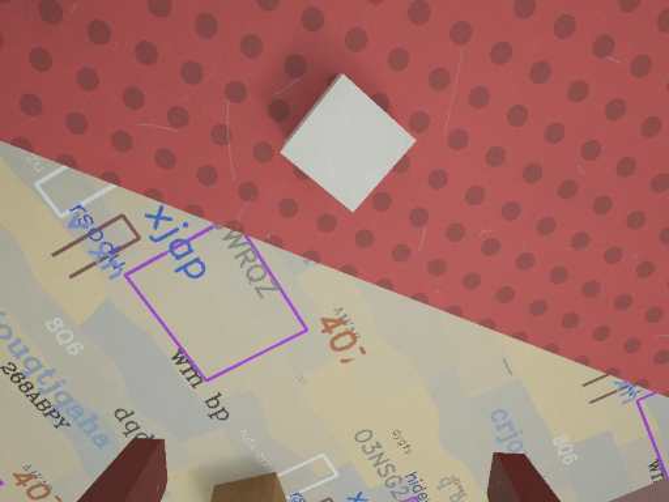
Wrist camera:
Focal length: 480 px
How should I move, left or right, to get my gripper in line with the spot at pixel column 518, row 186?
Right.

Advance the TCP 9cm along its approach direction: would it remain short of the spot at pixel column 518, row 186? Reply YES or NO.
YES.

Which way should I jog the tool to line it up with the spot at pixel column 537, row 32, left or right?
Right.

